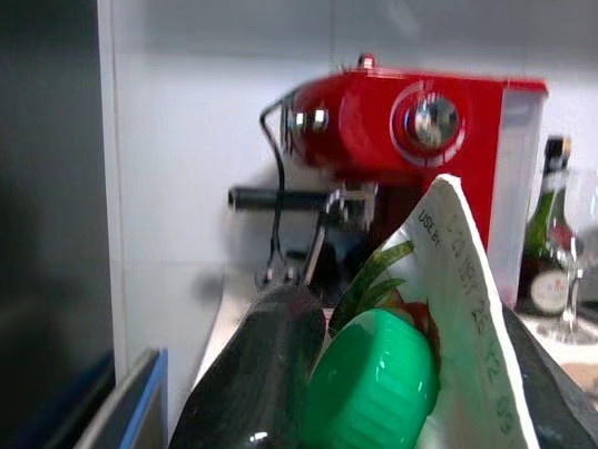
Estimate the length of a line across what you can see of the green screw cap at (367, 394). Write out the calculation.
Actual size ≈ 2.2 cm
Edges: (317, 366), (422, 425)
Apparent size = sqrt((422 - 317)^2 + (425 - 366)^2) = 120 px
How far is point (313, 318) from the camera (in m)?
0.089
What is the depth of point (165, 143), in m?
0.593
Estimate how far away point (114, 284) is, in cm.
59.4
